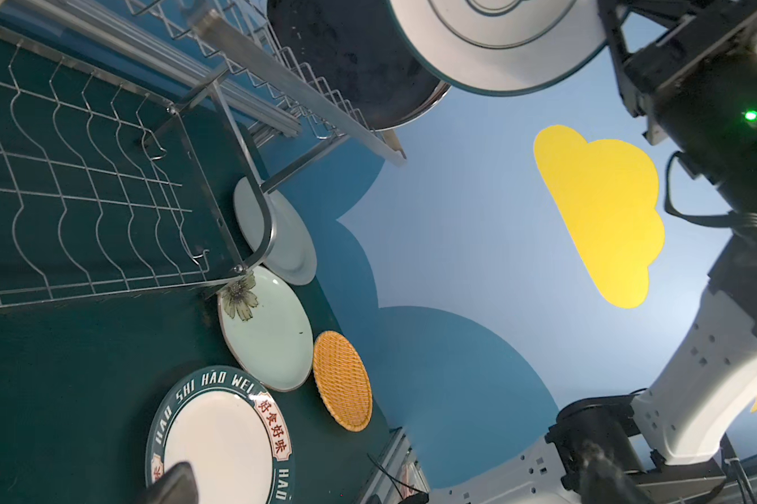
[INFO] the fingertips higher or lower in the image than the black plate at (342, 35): lower
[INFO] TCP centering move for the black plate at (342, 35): 0.05 meters to the left; 0.10 meters up
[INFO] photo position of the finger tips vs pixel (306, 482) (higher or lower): higher
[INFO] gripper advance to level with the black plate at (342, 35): 0.36 meters
